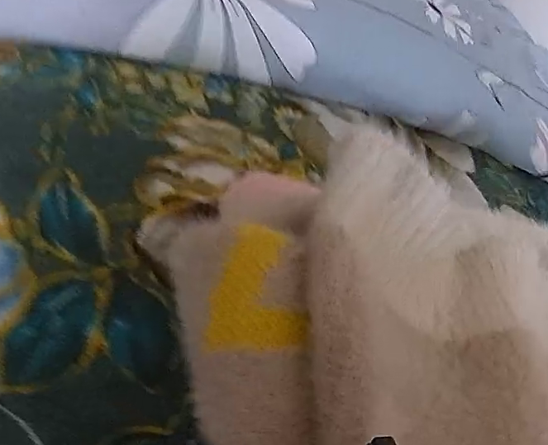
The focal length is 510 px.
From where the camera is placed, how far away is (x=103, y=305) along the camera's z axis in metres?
0.224

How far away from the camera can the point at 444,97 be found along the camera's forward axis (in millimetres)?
444

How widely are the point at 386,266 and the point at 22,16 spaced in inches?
10.54

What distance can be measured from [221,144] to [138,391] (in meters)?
0.171

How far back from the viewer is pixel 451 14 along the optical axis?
59.8cm

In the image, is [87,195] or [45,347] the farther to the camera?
[87,195]

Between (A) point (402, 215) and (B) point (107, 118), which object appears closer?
(A) point (402, 215)

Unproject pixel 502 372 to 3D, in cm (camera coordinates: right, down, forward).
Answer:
(8.4, 5.2, 16.6)

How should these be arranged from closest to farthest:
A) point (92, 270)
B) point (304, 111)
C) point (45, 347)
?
1. point (45, 347)
2. point (92, 270)
3. point (304, 111)

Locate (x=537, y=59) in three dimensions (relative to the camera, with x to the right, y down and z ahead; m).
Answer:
(0.415, -0.279, 0.711)

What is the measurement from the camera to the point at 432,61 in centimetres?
44.8

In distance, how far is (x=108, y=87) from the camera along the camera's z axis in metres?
0.305

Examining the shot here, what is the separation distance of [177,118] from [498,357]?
0.236m

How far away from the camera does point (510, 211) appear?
0.485 meters

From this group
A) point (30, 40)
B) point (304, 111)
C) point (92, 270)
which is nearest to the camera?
point (92, 270)

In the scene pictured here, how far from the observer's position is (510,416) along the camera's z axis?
15.8 cm

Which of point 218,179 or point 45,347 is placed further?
point 218,179

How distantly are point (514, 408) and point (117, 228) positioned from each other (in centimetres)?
20.0

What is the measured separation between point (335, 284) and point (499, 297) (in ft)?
0.258

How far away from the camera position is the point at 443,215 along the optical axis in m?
0.195

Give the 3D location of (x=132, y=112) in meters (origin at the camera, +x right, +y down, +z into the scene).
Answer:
(-0.086, -0.070, 0.303)

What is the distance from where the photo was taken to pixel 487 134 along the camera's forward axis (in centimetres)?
48.1

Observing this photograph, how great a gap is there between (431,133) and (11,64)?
1.222ft
